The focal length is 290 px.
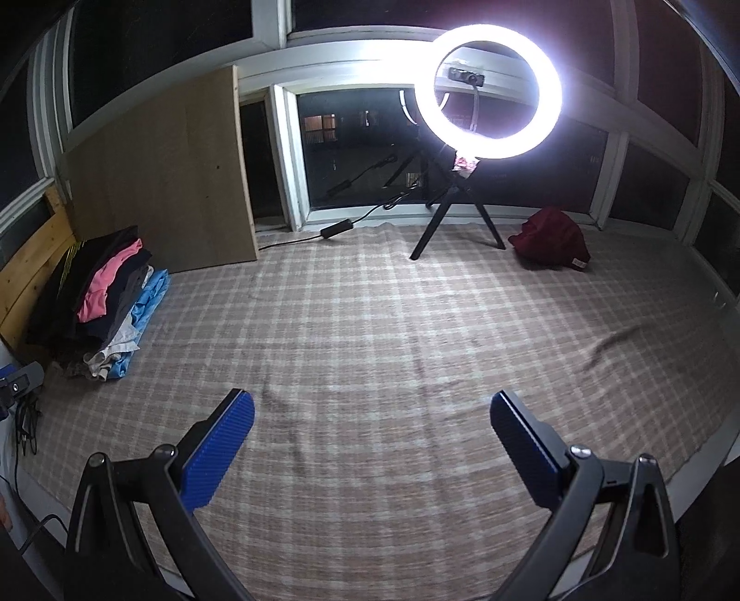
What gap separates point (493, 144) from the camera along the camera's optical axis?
384mm

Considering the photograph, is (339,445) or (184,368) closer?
(339,445)

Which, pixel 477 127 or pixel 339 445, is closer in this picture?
pixel 339 445

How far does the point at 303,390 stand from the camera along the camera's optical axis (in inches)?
13.15

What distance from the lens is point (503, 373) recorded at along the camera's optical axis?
33.9 centimetres

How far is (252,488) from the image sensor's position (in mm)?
241

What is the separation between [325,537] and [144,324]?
475mm

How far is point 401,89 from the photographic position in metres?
0.461

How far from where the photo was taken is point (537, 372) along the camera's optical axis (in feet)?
1.098

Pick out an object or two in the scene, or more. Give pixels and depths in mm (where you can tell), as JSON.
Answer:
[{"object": "red cap", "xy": [551, 245], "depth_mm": 476}, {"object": "bare checked rug", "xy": [370, 333], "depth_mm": 399}, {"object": "ring light", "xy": [488, 93]}]

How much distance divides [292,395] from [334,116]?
54.1cm

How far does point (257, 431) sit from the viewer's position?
0.956 ft

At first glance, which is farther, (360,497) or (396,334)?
(396,334)

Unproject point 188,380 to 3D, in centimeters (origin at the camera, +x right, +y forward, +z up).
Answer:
(-26.2, 33.9, -10.1)

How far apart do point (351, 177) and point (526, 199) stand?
0.481 metres

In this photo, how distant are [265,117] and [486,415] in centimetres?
66.1

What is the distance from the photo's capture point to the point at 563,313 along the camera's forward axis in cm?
41.1

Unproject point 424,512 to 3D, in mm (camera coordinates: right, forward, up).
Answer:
(53, 226, -200)
